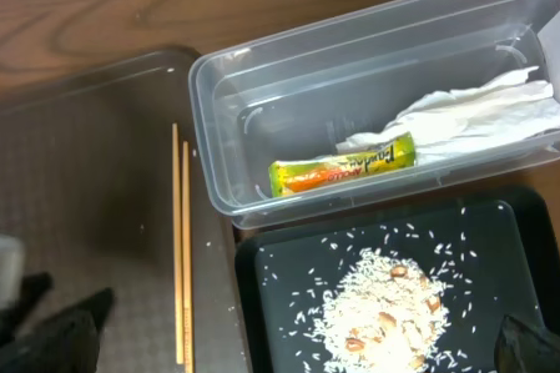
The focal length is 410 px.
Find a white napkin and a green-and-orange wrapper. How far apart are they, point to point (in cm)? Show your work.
White napkin: at (482, 109), depth: about 36.2 cm
Green-and-orange wrapper: at (342, 169), depth: about 36.5 cm
Offset in the image plane: about 13.6 cm
Depth offset = 36.5 - 36.2 = 0.3 cm
Straight-line distance = sqrt(offset in the image plane^2 + depth offset^2) = sqrt(13.6^2 + 0.3^2) = 13.6 cm
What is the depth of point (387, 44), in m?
0.362
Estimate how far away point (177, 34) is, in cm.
44.1
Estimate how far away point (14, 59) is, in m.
0.465
